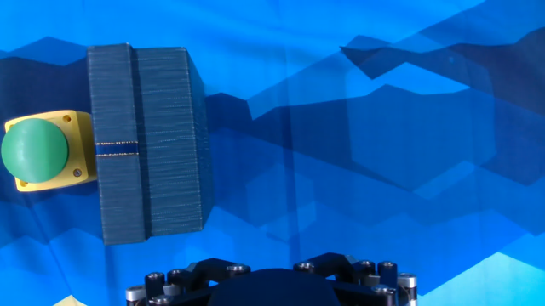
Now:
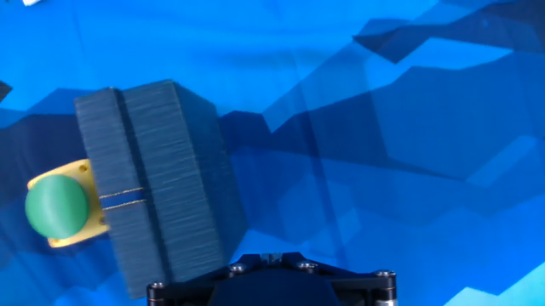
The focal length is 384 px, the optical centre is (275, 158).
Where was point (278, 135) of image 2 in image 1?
[259, 123]
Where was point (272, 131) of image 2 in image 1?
[253, 118]
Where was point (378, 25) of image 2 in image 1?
[363, 43]
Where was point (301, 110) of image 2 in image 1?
[283, 104]
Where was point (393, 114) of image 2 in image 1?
[363, 123]
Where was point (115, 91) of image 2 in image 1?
[130, 48]
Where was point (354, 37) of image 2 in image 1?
[342, 48]
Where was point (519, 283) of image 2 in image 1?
[442, 286]
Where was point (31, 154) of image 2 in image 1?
[5, 96]
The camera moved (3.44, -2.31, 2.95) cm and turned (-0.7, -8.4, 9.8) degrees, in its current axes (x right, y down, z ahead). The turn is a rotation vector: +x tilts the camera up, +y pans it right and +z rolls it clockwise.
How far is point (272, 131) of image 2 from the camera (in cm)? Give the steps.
In image 1: (253, 118)
Lens distortion: small
Corrected for the turn = (253, 118) rotated by (0.7, 8.4, -9.8) degrees = (302, 113)
Disparity in x = 302 - 272 = 30 px
Pixels from centre = 302 - 275 = 27 px
Depth = (focal length * move right - pixels from centre * move ahead) / disparity = (384 * 3.44 - 27 * 2.95) / 30 = (1320.96 - 79.65) / 30 = 1241.31 / 30 = 41.4 cm
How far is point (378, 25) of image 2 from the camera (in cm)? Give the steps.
In image 1: (363, 43)
Lens distortion: small
Corrected for the turn = (363, 43) rotated by (0.7, 8.4, -9.8) degrees = (402, 14)
Disparity in x = 402 - 378 = 24 px
Pixels from centre = 402 - 275 = 127 px
Depth = (focal length * move right - pixels from centre * move ahead) / disparity = (384 * 3.44 - 127 * 2.95) / 24 = (1320.96 - 374.65) / 24 = 946.31 / 24 = 39.4 cm
